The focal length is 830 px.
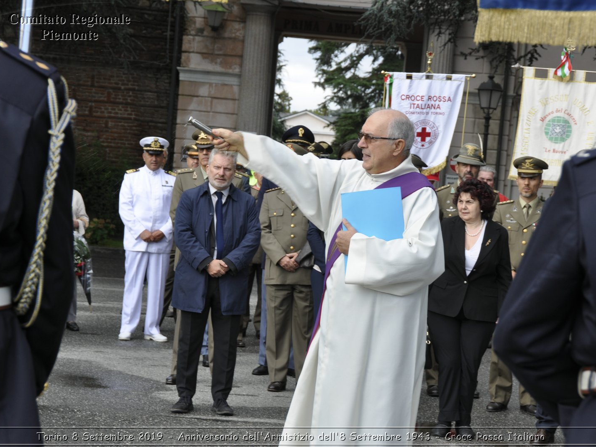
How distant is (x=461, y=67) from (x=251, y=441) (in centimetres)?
1359

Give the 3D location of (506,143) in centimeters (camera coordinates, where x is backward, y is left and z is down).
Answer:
(-1849, -464, -178)

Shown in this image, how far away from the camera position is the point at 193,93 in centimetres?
1876

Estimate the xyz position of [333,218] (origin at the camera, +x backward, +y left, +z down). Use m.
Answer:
(-5.12, -0.22, -0.03)

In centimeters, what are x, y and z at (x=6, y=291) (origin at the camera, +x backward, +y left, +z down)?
(-259, 92, 21)

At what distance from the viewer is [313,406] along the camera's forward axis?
192 inches

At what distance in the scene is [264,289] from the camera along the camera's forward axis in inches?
360

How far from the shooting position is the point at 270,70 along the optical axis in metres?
19.6

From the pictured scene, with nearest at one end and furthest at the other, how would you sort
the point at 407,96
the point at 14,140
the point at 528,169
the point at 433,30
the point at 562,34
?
the point at 14,140, the point at 562,34, the point at 528,169, the point at 407,96, the point at 433,30

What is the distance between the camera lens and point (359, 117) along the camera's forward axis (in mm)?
33645

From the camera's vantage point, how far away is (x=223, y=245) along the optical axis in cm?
705

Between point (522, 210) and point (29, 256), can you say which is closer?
point (29, 256)

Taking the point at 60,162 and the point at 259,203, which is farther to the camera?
the point at 259,203

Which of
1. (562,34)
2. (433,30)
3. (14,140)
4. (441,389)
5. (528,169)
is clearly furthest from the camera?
(433,30)

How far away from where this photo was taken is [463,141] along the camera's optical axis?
18.2 meters

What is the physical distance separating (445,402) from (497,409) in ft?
4.23

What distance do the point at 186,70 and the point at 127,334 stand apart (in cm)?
1009

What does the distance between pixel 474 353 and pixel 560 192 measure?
4576 mm

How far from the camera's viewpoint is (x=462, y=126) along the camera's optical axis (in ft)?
60.2

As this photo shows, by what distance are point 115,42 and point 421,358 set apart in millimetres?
18682

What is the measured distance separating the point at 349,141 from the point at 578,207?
20.7 feet

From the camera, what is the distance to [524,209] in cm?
871

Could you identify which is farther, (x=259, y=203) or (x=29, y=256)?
(x=259, y=203)
